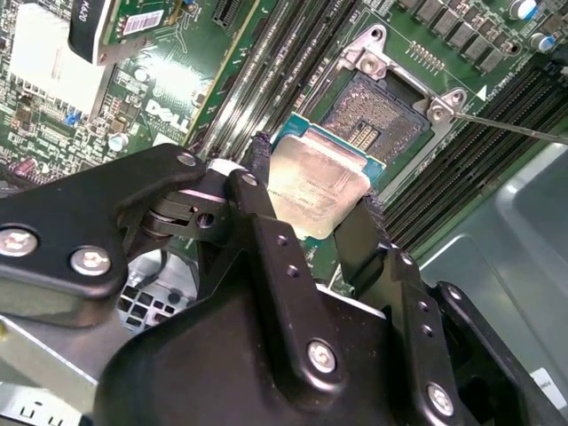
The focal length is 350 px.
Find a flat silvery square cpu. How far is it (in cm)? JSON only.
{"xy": [317, 188], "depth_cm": 14.5}
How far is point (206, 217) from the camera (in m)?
0.107
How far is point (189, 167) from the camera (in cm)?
10.2
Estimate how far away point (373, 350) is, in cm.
8.0
